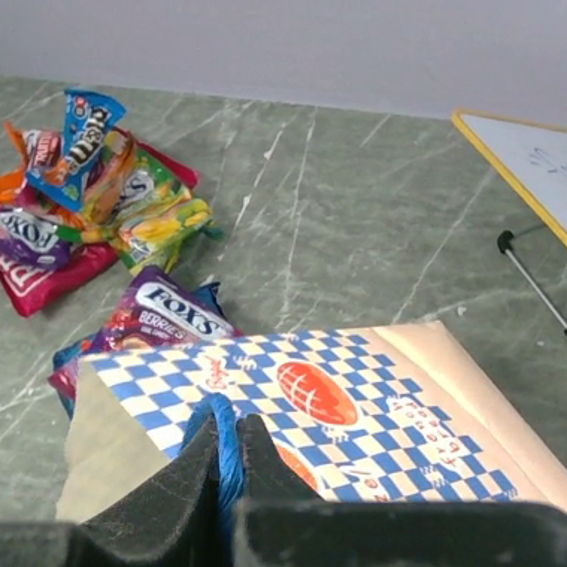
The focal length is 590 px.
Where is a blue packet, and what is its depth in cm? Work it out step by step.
Pixel: (94, 112)
Edge pixels: (49, 198), (100, 95)
Size in pixels = sqrt((100 - 49)**2 + (198 - 95)**2) = 115 px
True size ~ 11.9 cm
Distance from the camera = focal length * true size / size in pixels = 590 * 11.9 / 115 = 61.1 cm
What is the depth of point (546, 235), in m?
0.584
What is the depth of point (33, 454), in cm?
57.1
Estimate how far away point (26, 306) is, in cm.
62.2
